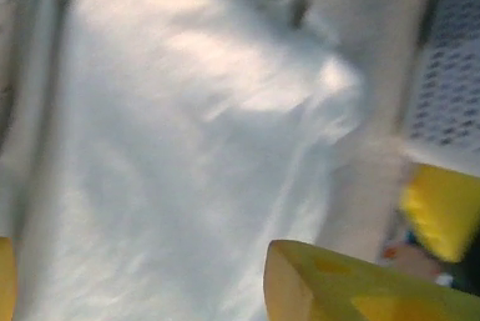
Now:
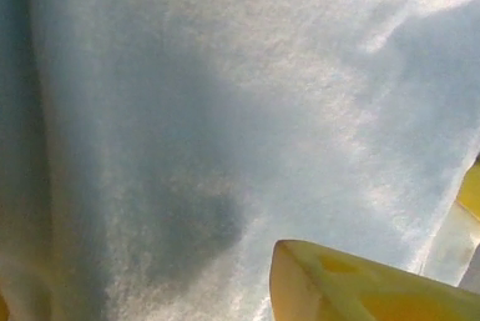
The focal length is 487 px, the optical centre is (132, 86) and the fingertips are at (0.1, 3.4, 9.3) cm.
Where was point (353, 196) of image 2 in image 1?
[200, 212]
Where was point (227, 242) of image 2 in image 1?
[125, 210]
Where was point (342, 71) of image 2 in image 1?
[191, 126]
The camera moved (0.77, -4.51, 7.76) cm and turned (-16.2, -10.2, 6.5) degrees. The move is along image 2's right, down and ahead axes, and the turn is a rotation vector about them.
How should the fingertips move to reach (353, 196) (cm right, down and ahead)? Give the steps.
Same point in image 1: (200, 212)
Lens distortion: small
With the camera's turn undone = (200, 212) rotated by (16.2, 10.2, -6.5) degrees = (295, 60)
Shift in y = 60 - 196 = -136 px
Pixels from centre = 60 - 86 = -26 px
Depth = (focal length * move down - pixels from centre * move ahead) / shift = (487 * (-4.51) - (-26) * 7.76) / (-136) = (-2196.37 - (-201.76)) / (-136) = -1994.61 / (-136) = 14.7 cm
Right of the camera = (x - centre x) * depth / focal length = (353 - 132) * 14.7 / 487 = 6.7 cm
Down from the camera = (y - centre y) * depth / focal length = (196 - 86) * 14.7 / 487 = 3.3 cm
From the fingertips = (right, down, depth) - fingertips = (6.7, 3.3, 14.7) - (0.1, 3.4, 9.3) = (6.6, -0.1, 5.4) cm
If I closed now, would that point be between the fingertips? no
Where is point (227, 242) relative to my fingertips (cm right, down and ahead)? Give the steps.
Same point in image 1: (125, 210)
Lens distortion: small
With the camera's turn undone = (125, 210) rotated by (16.2, 10.2, -6.5) degrees = (218, 66)
Shift in y = 66 - 242 = -176 px
Pixels from centre = 66 - 86 = -20 px
Depth = (focal length * move down - pixels from centre * move ahead) / shift = (487 * (-4.51) - (-20) * 7.76) / (-176) = (-2196.37 - (-155.2)) / (-176) = -2041.17 / (-176) = 11.6 cm
Right of the camera = (x - centre x) * depth / focal length = (227 - 132) * 11.6 / 487 = 2.3 cm
Down from the camera = (y - centre y) * depth / focal length = (242 - 86) * 11.6 / 487 = 3.7 cm
From the fingertips = (right, down, depth) - fingertips = (2.3, 3.7, 11.6) - (0.1, 3.4, 9.3) = (2.2, 0.3, 2.3) cm
If I closed now, would that point be between the fingertips? no
